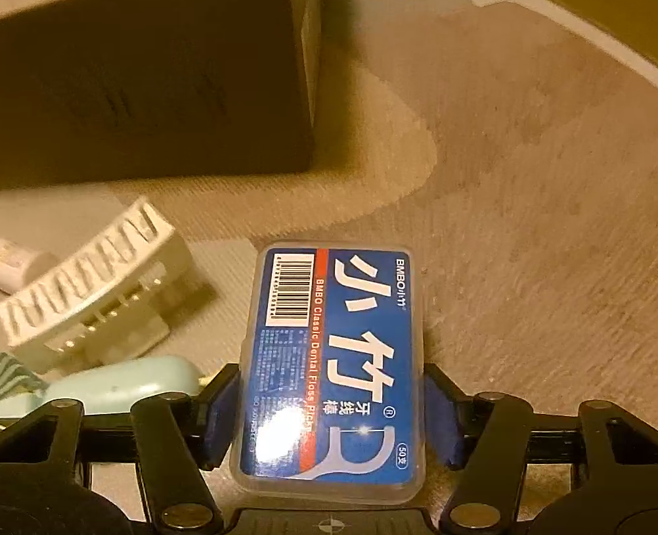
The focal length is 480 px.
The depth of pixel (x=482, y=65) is 31.1 cm.
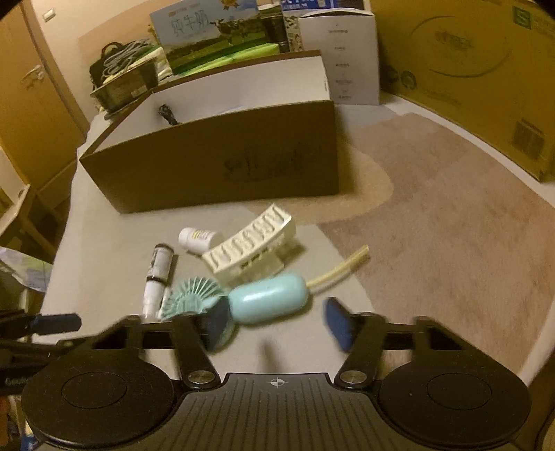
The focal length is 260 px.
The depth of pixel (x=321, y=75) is 38.4 cm.
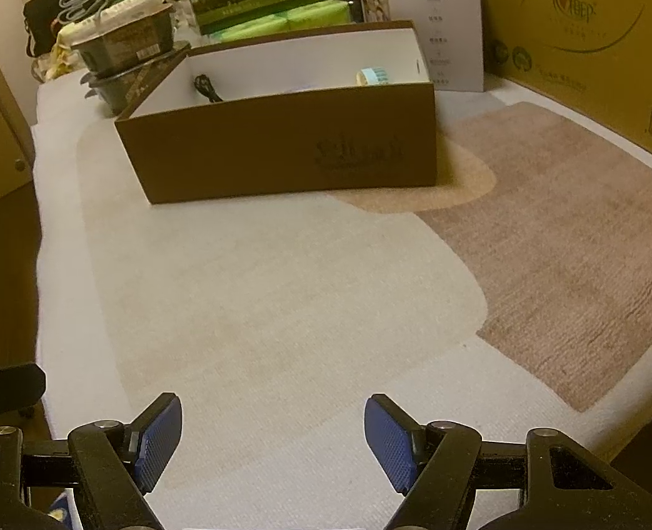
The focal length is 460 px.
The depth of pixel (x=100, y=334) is 40.3 cm.
